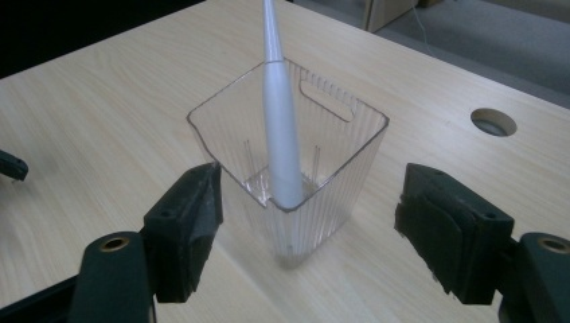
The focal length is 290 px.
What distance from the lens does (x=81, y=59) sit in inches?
17.81

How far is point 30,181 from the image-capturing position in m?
0.304

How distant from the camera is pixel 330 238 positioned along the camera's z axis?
255mm

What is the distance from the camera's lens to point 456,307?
0.714 ft

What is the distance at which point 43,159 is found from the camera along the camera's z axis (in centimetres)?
32.2

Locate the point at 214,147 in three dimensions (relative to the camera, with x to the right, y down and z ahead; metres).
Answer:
(-0.057, -0.011, 0.236)

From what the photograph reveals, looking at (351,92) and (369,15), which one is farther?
(369,15)

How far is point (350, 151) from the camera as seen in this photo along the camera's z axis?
22.5 centimetres

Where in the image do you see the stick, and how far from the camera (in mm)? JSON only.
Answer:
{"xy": [281, 135], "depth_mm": 214}

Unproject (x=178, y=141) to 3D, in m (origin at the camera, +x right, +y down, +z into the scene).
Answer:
(-0.121, -0.022, 0.333)

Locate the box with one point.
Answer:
(336, 167)

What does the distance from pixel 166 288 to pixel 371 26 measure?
1.990 m

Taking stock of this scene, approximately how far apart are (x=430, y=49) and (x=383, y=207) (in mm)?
1771

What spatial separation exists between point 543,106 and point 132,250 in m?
0.471

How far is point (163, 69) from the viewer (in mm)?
430

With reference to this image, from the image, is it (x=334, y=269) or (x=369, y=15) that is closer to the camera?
(x=334, y=269)

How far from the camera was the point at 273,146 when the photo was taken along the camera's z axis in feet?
0.712

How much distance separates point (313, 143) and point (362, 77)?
0.197 meters

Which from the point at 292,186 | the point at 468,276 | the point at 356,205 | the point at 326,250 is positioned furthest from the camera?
the point at 356,205
